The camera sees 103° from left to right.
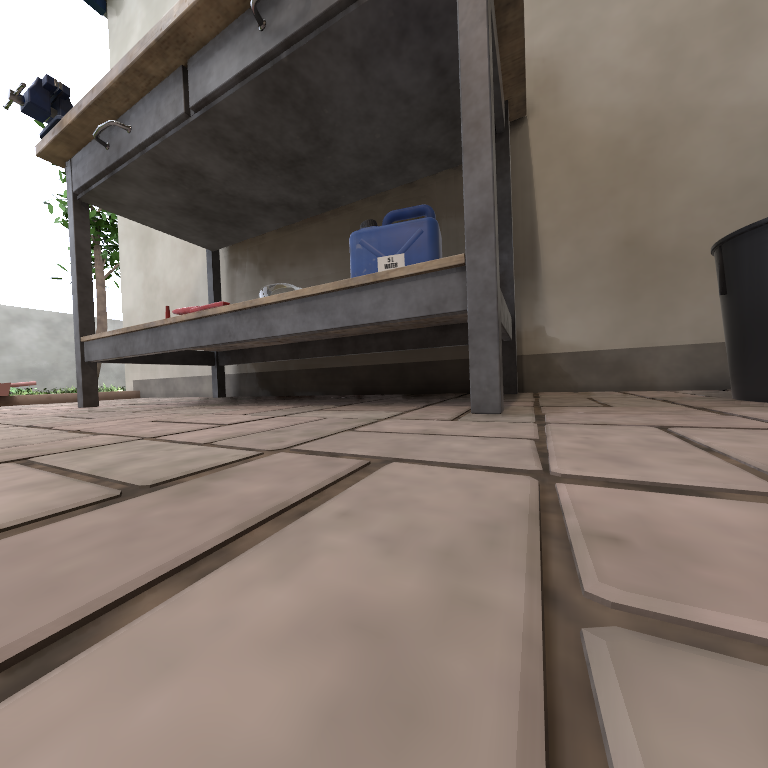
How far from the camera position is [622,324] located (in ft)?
2.78

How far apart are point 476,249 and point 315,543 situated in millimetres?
457

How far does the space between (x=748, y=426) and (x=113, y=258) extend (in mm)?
5614

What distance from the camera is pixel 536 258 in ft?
3.08

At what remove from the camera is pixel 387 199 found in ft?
3.79

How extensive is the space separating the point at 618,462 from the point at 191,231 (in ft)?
5.34

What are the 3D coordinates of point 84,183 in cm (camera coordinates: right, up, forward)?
(-98.6, 66.0, 98.9)

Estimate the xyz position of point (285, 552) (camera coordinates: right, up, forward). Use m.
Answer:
(-0.033, -0.057, 0.101)

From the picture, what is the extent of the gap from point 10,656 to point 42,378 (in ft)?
32.59

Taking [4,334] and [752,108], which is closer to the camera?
[752,108]

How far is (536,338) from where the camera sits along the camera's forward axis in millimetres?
943

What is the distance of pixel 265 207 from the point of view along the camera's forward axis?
1135 mm

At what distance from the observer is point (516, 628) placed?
67mm

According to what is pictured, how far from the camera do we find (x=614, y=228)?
849 mm

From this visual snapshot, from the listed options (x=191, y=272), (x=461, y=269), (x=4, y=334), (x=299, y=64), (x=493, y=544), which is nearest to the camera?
(x=493, y=544)

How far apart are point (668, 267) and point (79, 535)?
1.17 metres

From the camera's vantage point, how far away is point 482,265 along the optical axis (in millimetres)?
444

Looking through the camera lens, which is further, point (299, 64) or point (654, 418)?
point (299, 64)

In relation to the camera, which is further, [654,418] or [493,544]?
[654,418]

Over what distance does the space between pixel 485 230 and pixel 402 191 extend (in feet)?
2.79

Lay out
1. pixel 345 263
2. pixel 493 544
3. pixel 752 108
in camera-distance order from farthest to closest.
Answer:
pixel 345 263
pixel 752 108
pixel 493 544

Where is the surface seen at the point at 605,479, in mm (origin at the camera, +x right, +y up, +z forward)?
(122, -52, 165)

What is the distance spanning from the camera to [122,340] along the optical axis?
93.2 centimetres
